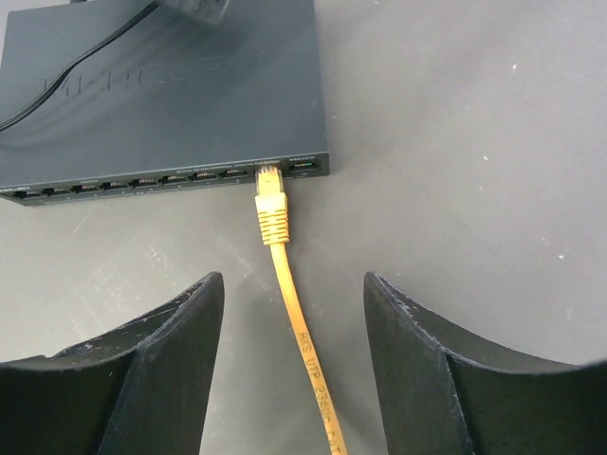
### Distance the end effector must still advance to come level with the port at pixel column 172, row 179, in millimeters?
54

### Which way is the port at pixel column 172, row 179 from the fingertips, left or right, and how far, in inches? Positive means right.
-2.3

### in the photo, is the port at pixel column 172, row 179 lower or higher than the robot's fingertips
higher

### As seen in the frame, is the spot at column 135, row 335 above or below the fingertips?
below

